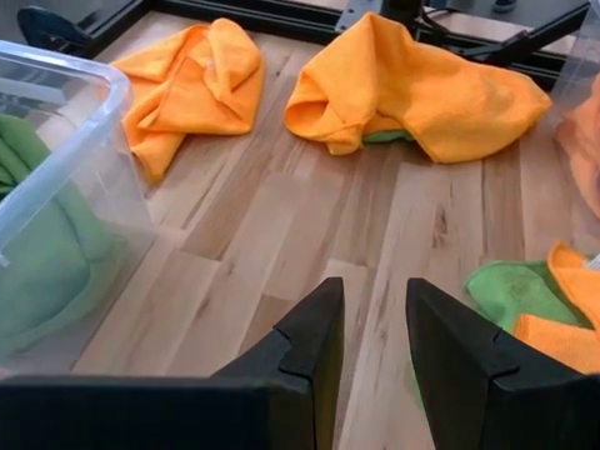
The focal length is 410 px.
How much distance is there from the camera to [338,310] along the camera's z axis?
0.084 meters

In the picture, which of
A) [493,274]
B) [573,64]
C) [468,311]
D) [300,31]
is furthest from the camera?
[300,31]

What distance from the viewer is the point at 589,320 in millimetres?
275

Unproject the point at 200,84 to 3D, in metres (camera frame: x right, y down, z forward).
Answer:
(-0.113, -0.163, 0.483)

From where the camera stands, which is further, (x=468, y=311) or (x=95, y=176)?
(x=95, y=176)

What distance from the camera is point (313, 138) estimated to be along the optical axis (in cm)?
43.4

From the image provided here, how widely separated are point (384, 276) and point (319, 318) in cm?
28.1

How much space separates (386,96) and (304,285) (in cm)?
24.4

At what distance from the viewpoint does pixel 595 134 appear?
374mm

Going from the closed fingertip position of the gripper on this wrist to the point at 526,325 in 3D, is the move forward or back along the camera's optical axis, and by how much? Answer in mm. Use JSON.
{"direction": "forward", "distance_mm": 153}

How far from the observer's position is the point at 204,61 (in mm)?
500

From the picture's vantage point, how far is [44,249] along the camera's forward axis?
0.946 feet

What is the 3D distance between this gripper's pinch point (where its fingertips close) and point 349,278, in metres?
0.243

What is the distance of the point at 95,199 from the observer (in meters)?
0.276

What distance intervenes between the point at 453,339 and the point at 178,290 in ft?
0.994

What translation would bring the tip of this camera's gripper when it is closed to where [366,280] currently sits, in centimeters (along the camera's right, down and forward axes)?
(3.7, 2.8, 23.8)

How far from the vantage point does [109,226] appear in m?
0.304

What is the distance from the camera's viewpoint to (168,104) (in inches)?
17.34

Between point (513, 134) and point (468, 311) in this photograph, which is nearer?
point (468, 311)

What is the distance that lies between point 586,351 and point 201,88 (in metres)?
0.451

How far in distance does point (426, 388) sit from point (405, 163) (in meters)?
0.376

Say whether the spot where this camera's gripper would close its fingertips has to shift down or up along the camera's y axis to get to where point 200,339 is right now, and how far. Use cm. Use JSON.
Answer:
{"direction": "down", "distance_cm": 6.7}

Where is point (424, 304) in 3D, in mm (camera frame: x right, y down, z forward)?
(27, 17, 84)

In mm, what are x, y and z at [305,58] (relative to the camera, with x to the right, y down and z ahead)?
(9, -230, 560)

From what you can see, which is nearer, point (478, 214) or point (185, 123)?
point (478, 214)

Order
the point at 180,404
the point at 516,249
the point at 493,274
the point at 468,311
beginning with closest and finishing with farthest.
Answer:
the point at 180,404 < the point at 468,311 < the point at 493,274 < the point at 516,249

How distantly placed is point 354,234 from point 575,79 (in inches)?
11.93
